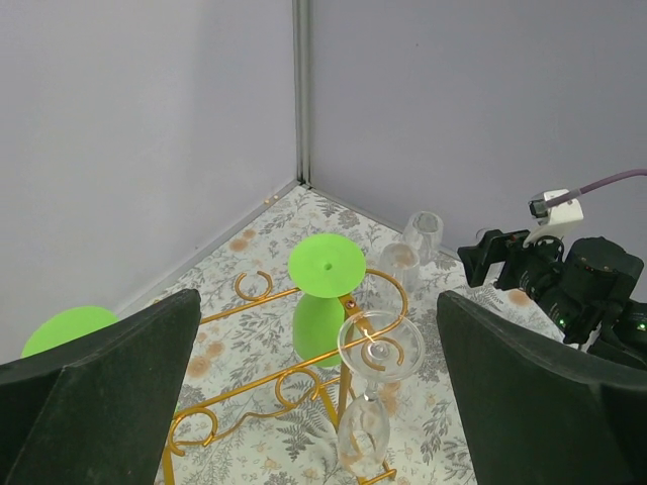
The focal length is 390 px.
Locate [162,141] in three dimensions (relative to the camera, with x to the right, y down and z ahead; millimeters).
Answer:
(-278, -180, 664)

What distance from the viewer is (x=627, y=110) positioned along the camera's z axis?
0.578 metres

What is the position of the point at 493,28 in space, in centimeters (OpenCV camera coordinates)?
(26.6, -34.8, 61.7)

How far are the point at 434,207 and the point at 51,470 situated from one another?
0.888m

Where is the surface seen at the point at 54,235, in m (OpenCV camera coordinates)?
(-0.404, -0.018, 0.578)

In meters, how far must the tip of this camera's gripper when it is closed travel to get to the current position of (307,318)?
0.297

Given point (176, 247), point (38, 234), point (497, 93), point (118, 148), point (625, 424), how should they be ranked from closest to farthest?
point (625, 424), point (38, 234), point (118, 148), point (497, 93), point (176, 247)

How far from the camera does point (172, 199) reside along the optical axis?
739 millimetres

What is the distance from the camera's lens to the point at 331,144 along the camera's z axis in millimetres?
972

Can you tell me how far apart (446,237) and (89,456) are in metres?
0.913

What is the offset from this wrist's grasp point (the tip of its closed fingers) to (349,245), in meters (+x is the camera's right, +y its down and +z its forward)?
(0.027, -0.021, 0.245)

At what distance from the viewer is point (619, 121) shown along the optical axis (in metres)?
0.592

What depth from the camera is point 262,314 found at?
0.743m

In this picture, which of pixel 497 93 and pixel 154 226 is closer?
pixel 497 93

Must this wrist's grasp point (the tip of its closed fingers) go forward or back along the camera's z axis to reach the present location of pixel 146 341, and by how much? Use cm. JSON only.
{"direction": "back", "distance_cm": 4.5}

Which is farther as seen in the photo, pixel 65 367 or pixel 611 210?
pixel 611 210

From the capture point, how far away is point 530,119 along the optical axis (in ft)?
2.180

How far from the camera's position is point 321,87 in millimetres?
886

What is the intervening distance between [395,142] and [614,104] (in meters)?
0.393

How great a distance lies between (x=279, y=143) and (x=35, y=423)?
0.924 metres

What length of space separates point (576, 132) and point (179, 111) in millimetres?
661

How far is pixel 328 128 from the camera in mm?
947

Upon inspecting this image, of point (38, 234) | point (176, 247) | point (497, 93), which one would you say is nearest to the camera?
point (38, 234)

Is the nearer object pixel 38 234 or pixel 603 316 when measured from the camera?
pixel 603 316

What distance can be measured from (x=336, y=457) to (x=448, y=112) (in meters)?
0.629

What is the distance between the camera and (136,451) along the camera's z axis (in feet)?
0.329

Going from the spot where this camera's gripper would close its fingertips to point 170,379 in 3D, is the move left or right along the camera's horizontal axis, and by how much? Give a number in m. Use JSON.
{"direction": "left", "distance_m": 0.045}
